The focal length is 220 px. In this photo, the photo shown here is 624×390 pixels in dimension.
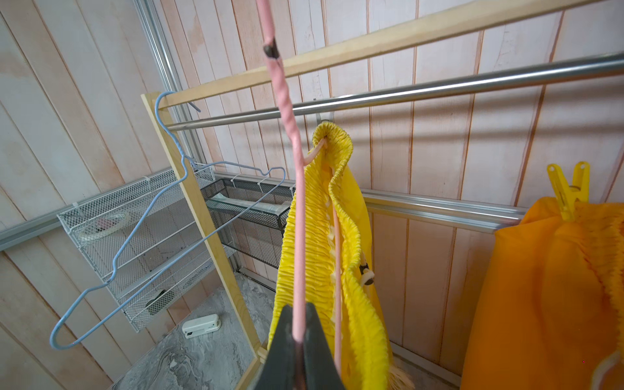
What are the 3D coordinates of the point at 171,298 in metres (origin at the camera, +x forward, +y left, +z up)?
(0.621, 0.364, -0.283)

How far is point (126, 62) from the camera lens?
56.8 cm

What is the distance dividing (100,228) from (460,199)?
2.326 feet

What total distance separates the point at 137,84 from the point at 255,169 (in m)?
0.380

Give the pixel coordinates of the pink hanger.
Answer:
(300, 221)

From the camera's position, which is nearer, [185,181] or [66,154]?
[185,181]

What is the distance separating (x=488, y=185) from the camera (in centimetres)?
32.3

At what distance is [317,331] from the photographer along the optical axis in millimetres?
71

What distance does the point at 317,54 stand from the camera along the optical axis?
15.9 cm

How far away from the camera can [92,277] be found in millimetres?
562

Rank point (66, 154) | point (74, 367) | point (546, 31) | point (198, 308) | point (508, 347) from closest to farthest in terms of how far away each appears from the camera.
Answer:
point (546, 31) < point (508, 347) < point (66, 154) < point (74, 367) < point (198, 308)

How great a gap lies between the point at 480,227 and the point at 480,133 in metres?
0.126

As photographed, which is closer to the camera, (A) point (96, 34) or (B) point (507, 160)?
(B) point (507, 160)

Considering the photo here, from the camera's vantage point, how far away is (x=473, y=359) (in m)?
0.303

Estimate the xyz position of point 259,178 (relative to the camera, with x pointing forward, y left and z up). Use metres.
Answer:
(0.598, 0.109, 0.036)

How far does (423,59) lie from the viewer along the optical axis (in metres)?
0.312

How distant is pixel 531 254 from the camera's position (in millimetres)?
244

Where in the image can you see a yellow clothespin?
(569, 192)

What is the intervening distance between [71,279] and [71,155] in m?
0.281
